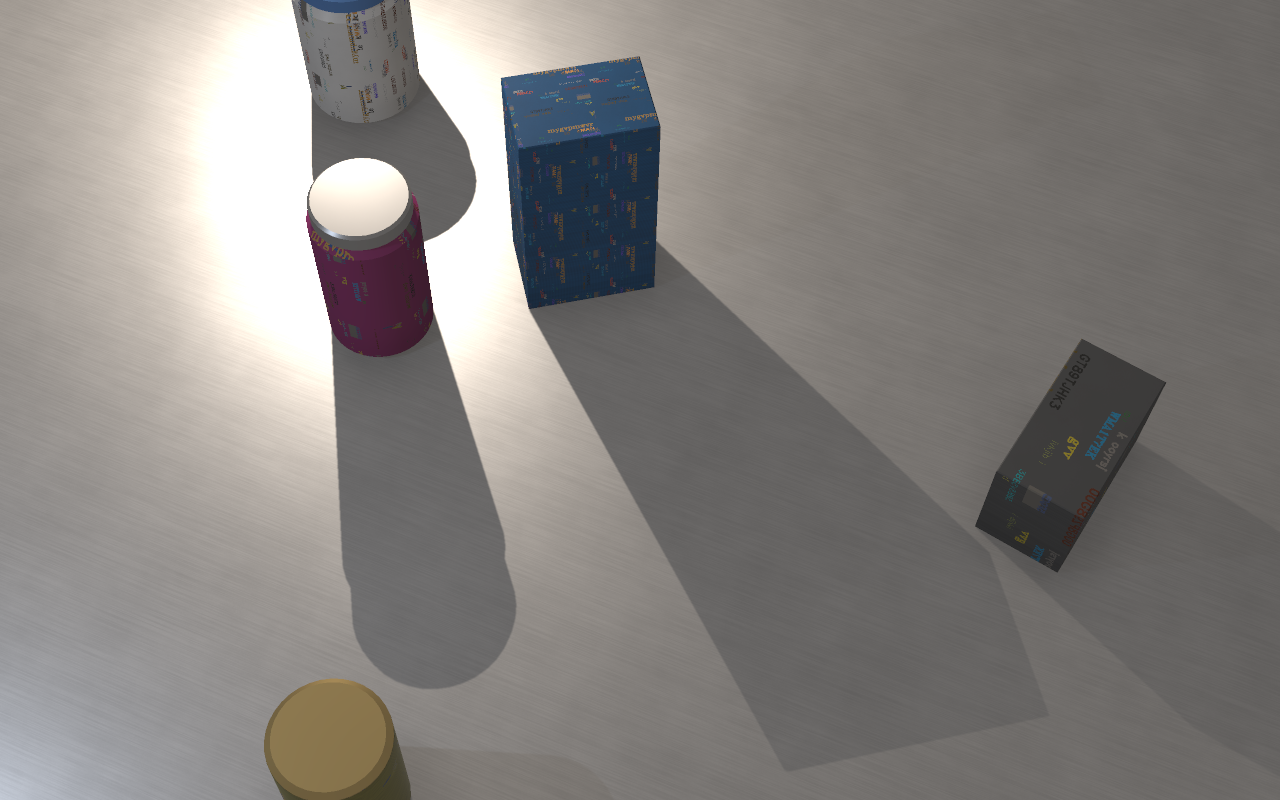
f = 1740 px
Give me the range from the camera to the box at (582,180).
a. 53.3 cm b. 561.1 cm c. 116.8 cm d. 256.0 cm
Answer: c. 116.8 cm
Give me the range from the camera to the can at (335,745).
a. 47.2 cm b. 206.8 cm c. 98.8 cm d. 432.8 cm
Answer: c. 98.8 cm
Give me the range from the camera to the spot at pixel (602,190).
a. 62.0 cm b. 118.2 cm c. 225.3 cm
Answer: b. 118.2 cm
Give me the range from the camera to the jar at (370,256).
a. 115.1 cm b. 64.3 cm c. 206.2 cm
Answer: a. 115.1 cm
